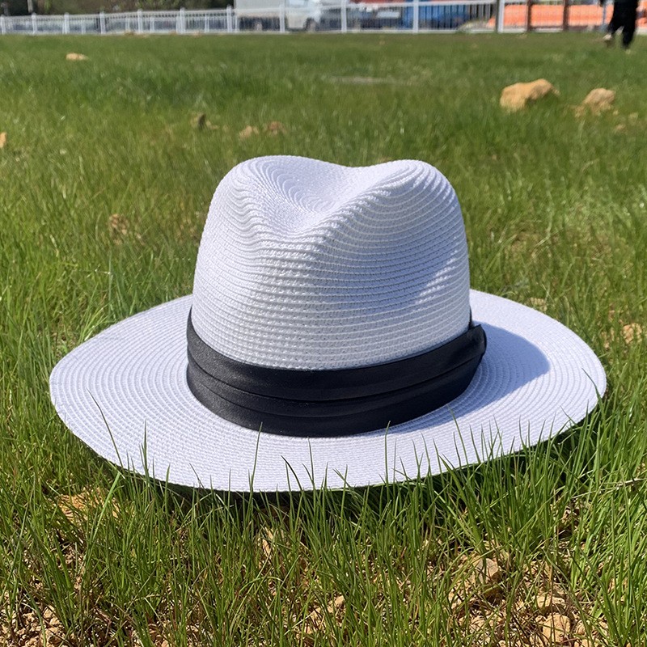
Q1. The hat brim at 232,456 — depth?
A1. 69.1 cm

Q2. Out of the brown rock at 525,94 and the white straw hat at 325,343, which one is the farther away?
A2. the brown rock

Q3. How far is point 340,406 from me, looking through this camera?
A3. 69.6 cm

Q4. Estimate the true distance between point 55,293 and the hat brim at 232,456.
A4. 37.2 cm

